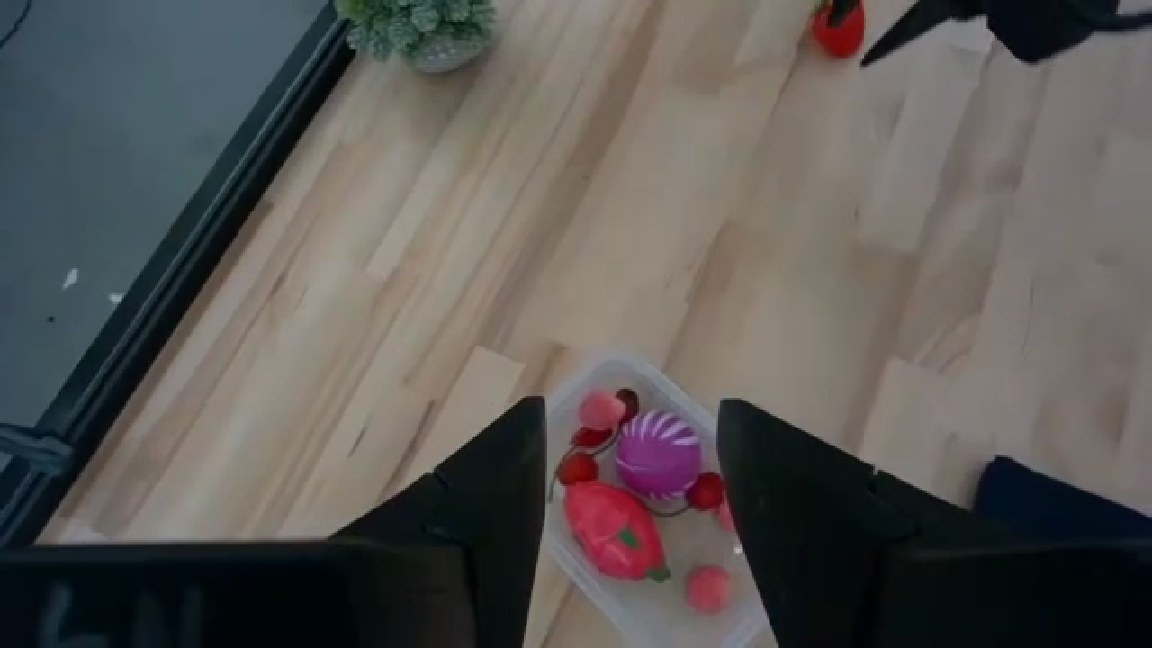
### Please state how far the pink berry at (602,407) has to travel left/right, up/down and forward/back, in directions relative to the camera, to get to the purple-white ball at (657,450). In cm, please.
right: 3.3 / down: 2.3 / back: 2.4

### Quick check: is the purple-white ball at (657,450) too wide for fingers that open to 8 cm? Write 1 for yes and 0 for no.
0

